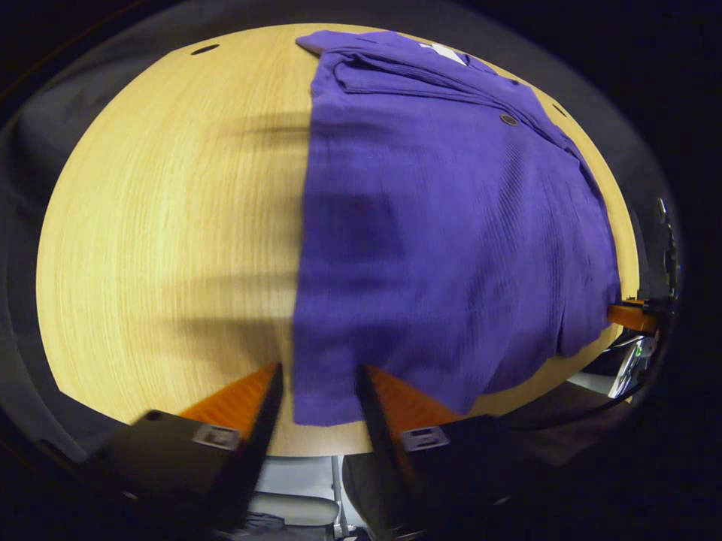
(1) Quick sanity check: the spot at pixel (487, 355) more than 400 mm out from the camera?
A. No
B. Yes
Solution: A. No
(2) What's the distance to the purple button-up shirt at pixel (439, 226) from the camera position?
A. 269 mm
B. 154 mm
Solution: B. 154 mm
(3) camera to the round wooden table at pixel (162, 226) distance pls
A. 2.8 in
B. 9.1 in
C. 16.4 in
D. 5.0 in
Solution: D. 5.0 in
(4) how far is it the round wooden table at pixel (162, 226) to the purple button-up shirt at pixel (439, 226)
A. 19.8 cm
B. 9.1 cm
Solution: A. 19.8 cm
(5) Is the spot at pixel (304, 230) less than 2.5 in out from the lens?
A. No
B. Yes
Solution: A. No
